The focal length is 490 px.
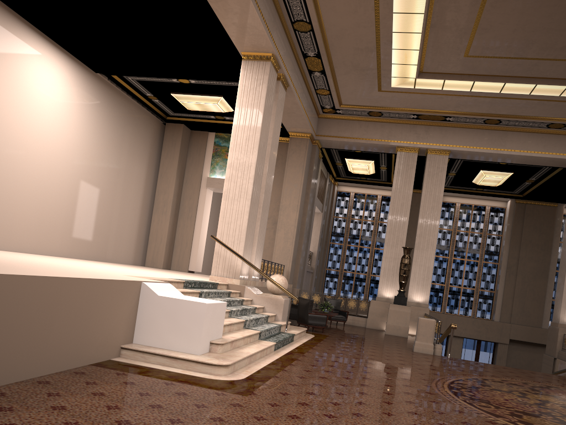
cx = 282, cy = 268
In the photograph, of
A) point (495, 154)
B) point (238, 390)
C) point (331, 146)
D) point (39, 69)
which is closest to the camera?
point (238, 390)

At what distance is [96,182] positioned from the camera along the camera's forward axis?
48.4 ft

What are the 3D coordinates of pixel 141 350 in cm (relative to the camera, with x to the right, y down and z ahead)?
(-175, 100, 600)

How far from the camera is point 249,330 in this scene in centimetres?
830

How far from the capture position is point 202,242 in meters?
18.6

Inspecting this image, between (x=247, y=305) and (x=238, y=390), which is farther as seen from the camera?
(x=247, y=305)

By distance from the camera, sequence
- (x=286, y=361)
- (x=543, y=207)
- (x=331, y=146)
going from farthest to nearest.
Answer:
(x=543, y=207) > (x=331, y=146) > (x=286, y=361)

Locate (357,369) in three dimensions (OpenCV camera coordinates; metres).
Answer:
(1.18, 1.60, 7.74)

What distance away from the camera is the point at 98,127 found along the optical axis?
14.5 m

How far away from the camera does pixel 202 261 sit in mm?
18848

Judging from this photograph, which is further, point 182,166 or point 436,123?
point 182,166

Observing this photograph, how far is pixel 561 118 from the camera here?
14.9 m

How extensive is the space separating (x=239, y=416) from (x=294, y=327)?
721 centimetres

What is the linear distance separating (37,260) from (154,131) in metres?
10.7

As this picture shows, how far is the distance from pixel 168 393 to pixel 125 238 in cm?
1296

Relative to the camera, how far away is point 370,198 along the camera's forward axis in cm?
2435

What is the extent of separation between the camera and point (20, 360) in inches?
173

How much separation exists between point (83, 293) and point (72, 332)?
421 millimetres

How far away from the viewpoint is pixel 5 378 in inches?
167

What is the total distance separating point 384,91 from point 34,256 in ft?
35.3

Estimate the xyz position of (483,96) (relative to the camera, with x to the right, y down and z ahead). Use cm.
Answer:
(581, -499, 1412)

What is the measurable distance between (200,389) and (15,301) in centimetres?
194

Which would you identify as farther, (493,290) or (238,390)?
(493,290)
